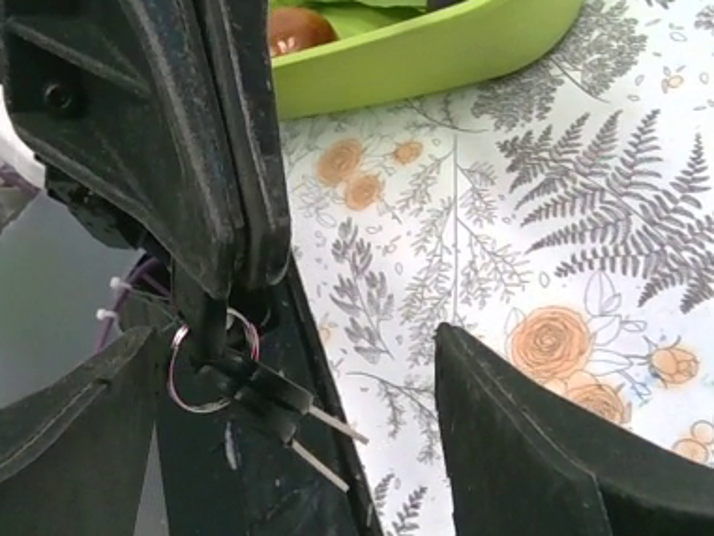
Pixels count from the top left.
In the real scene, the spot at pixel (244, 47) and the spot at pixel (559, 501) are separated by 8.3 centimetres, point to point.
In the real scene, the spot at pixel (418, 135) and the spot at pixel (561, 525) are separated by 42.4 centimetres, point to point.
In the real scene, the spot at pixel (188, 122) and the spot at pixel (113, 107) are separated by 4.2 centimetres, point to point.
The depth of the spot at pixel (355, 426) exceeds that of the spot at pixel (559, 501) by 32.1 centimetres.
